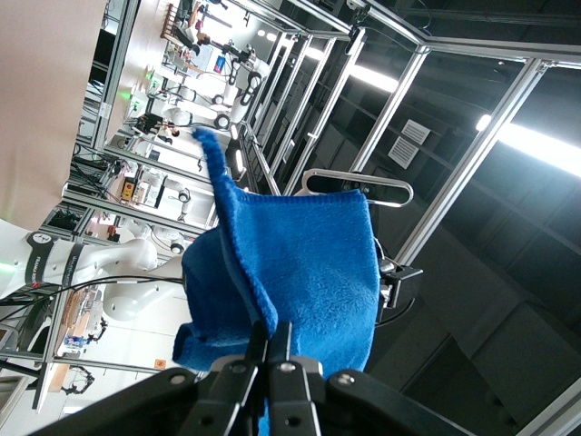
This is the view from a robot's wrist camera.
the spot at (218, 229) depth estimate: 178 mm
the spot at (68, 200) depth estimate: 1510 mm
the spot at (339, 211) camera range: 192 mm
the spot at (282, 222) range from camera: 180 mm
